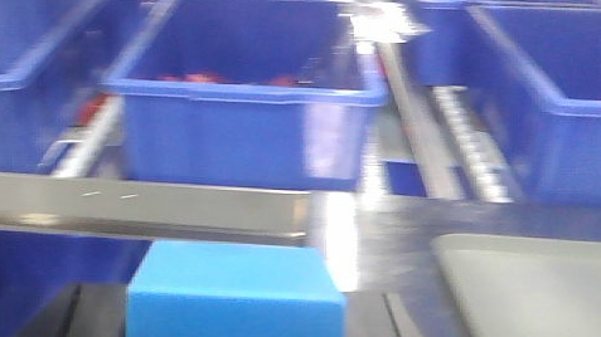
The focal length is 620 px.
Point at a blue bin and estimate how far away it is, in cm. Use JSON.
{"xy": [248, 132], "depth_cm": 82.4}
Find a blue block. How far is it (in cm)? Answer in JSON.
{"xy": [234, 326], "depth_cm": 9.6}
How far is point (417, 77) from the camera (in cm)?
122.9
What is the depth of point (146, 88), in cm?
80.0
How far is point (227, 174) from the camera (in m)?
0.864
